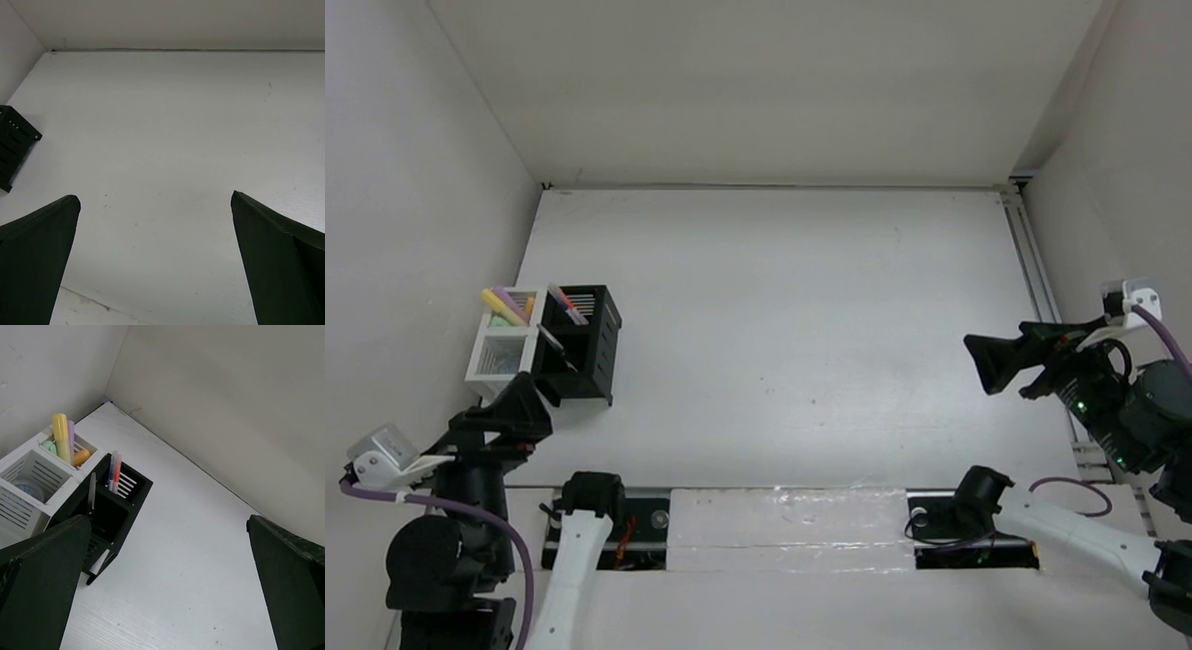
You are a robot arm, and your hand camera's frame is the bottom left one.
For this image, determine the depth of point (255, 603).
66.3 cm.
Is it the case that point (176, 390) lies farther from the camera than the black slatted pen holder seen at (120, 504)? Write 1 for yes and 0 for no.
1
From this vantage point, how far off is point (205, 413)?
82.5 cm.
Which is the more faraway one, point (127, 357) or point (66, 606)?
Point (127, 357).
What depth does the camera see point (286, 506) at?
92.5 cm.
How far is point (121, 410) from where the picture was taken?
87.3 cm.
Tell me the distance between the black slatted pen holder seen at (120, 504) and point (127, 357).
54.5 cm.
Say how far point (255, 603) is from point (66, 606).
65.8 cm.
